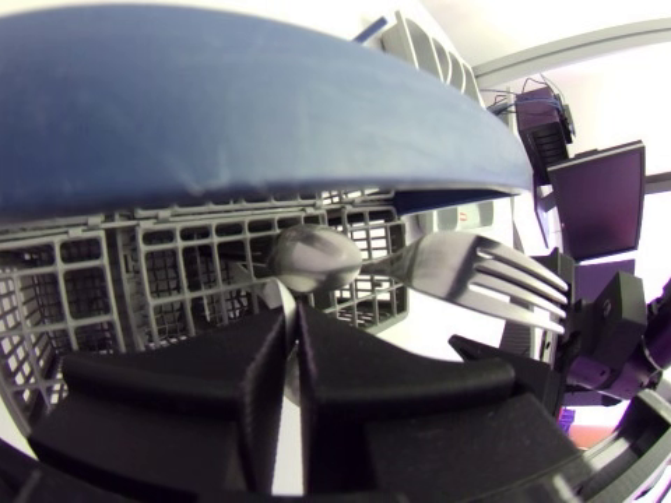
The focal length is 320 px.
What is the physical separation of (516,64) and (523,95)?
1.854ft

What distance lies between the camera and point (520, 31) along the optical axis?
2.622 ft

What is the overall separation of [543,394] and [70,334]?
0.805 feet

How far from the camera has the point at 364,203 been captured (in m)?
0.18

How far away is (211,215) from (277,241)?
0.097 feet

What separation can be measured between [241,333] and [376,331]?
0.376 feet

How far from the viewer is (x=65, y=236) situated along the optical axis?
7.3 cm

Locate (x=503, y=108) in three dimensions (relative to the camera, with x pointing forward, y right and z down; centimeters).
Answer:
(113.3, 74.9, -59.5)

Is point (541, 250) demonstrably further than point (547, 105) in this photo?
Yes

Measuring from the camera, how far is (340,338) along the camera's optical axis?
73 millimetres

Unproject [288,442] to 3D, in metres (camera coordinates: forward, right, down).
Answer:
(0.273, -0.041, 0.191)

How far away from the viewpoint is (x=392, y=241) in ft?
0.65

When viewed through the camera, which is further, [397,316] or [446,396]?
[397,316]

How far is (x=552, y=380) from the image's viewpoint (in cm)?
16.3

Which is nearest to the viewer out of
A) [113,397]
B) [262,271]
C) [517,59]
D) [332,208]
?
[113,397]

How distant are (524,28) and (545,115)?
35.9cm

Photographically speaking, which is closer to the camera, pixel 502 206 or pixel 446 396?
pixel 446 396

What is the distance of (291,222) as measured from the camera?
14.3 centimetres

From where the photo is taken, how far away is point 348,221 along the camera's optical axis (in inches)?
6.76

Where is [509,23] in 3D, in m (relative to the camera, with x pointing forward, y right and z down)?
(0.752, 0.629, -0.752)

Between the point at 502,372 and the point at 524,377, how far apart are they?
0.17 m

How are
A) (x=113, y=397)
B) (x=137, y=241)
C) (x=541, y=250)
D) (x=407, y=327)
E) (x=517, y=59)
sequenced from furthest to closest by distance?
(x=541, y=250) → (x=517, y=59) → (x=407, y=327) → (x=137, y=241) → (x=113, y=397)

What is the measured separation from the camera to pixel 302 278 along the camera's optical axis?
0.13m
